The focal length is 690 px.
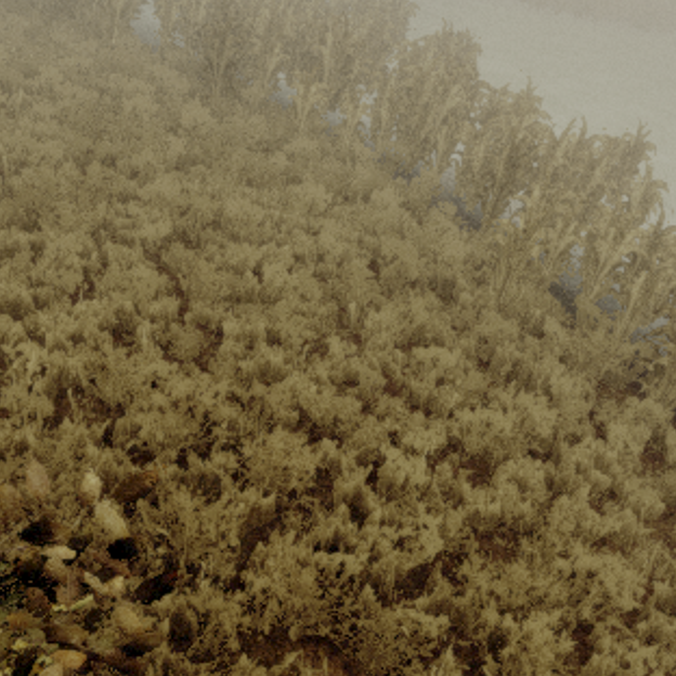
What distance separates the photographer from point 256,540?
19.5ft

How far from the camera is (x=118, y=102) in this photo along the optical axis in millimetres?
11829

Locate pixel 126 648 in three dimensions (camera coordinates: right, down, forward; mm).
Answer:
(-604, 875, 2184)

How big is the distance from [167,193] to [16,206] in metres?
1.84

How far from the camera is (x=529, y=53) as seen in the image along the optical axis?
88.0 feet

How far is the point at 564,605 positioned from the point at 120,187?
279 inches

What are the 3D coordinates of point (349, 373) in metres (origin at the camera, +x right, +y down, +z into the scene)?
(0.14, 0.34, 7.67)

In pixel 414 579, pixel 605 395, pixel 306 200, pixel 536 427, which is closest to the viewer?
pixel 414 579

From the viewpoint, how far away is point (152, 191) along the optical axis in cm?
922

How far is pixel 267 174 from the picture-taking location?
10.5 m

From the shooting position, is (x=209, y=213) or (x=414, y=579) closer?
(x=414, y=579)

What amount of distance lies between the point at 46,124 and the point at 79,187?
6.93 ft

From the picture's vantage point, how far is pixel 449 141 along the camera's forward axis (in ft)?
40.2

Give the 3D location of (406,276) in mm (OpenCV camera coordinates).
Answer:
(918, -867, 9139)

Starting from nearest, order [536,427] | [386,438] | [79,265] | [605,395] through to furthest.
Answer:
1. [386,438]
2. [536,427]
3. [79,265]
4. [605,395]

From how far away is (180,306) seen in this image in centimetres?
818

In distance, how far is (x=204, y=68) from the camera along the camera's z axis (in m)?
13.1

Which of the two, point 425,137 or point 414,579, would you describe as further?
point 425,137

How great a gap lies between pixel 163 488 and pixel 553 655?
3.15 meters

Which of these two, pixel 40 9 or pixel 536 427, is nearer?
pixel 536 427

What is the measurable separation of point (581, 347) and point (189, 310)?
15.3ft

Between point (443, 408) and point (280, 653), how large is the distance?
300 centimetres

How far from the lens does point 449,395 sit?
24.0 ft
